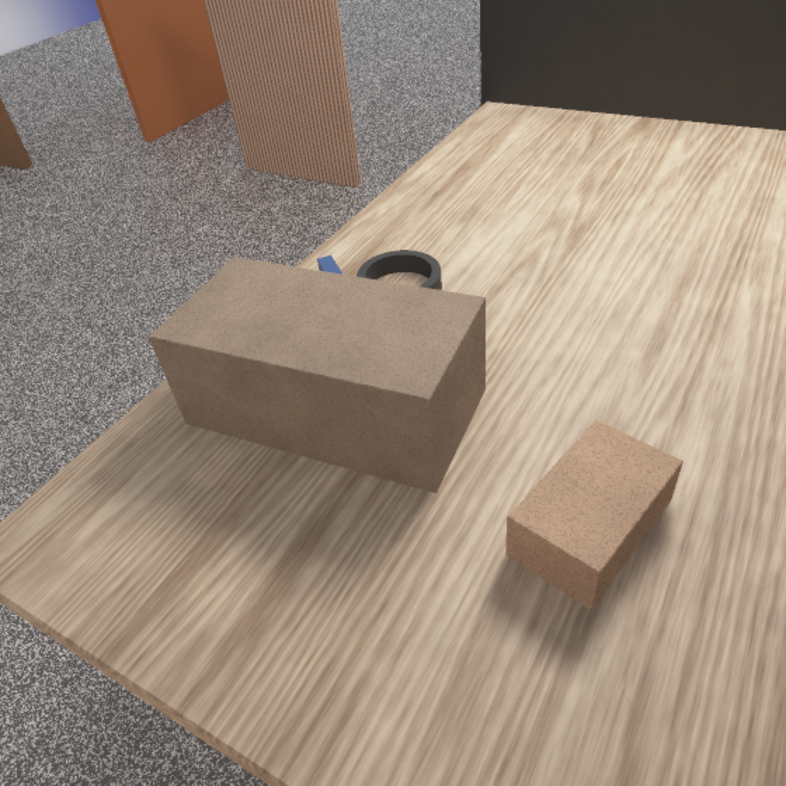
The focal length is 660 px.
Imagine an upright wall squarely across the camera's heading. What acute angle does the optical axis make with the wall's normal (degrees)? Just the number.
42
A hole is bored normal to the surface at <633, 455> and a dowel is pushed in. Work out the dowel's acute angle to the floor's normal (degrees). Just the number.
0
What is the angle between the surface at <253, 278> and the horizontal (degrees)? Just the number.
0
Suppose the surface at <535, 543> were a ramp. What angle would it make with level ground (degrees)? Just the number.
89
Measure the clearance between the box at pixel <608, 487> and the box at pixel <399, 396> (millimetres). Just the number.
77
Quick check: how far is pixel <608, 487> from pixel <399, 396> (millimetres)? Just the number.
162
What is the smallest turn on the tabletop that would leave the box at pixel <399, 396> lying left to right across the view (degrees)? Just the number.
23
